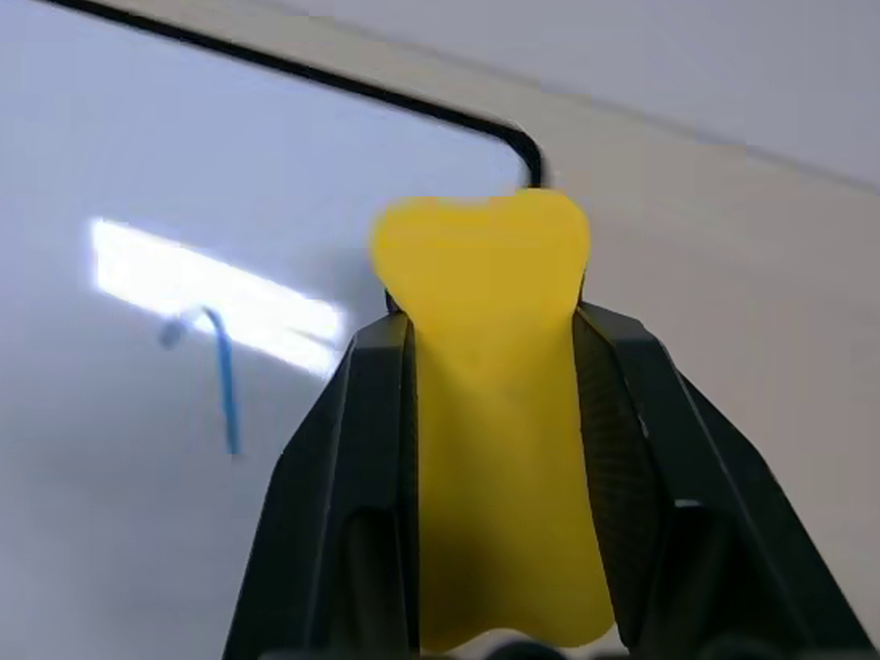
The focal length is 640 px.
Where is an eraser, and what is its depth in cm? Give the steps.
Position in the image: (494, 419)
Opposite edges: (477, 200), (504, 627)
Span in the image = √((504 − 477)² + (627 − 200)²) = 428 px
Actual span ≈ 6.3 cm
Distance from the camera = focal length × actual span ÷ span in the image = 640 × 6.3 ÷ 428 = 9.4 cm
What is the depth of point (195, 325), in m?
0.145
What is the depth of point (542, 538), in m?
0.091
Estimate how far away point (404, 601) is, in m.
0.067
